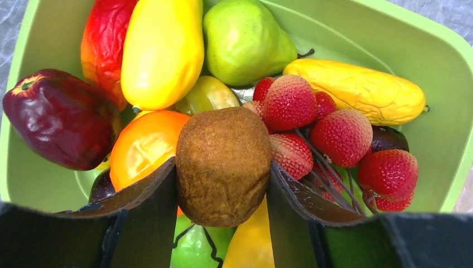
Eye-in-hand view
| left or right the yellow mango seen at (162,50) | Left |
| the green pear seen at (246,39) left-right relation to gripper | Right |
| the long yellow fruit seen at (357,90) left/right of gripper | Right |
| camera depth of the yellow mango seen at (162,50) | 174 mm |
| fingertip proximity the tub seen at (447,56) or the brown kiwi-like fruit seen at (223,164) | The brown kiwi-like fruit |
| the dark red fruit seen at (58,117) side relative to gripper (left/right) | Left |
